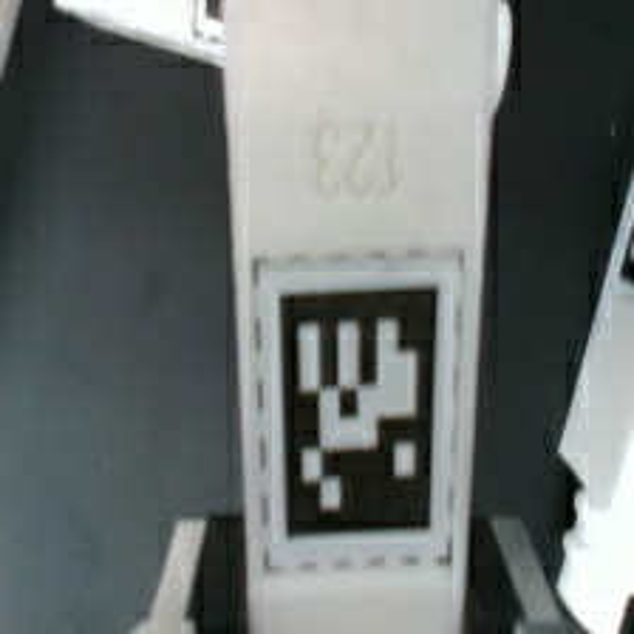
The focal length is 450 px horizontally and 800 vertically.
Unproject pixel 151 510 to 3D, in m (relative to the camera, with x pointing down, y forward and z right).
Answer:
(0.043, 0.171, -0.065)

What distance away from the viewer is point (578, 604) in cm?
16.1

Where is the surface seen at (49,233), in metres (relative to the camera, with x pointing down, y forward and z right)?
(-0.016, 0.158, -0.096)

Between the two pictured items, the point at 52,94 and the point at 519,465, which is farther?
the point at 519,465

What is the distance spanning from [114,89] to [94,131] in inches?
0.43

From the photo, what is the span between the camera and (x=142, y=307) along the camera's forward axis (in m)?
0.161

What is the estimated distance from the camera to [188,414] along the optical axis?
0.545 ft

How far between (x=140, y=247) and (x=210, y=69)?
0.142 feet

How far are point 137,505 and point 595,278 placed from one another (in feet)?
0.586

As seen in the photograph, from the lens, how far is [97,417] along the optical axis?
0.166m

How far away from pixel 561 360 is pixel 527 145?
4.8 cm

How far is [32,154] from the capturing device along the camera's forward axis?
15.5 centimetres

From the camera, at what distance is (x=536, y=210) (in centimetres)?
16.3

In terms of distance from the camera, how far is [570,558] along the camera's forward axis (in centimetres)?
16.6

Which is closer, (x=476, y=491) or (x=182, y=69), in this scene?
(x=182, y=69)

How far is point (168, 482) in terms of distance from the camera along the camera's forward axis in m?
0.169

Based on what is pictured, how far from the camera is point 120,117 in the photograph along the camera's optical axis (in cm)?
15.4

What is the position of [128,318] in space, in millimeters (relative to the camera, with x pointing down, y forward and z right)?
(1, 161, -69)

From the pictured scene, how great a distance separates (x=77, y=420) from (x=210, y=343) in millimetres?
52

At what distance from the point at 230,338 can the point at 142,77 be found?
58mm
